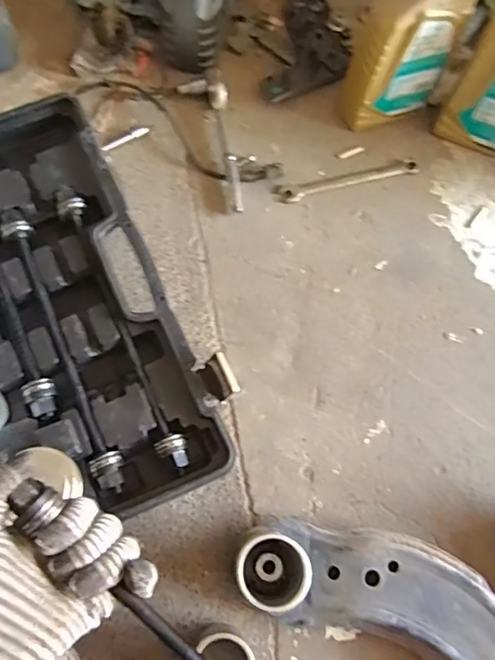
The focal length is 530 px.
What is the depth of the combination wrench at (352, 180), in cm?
70.2
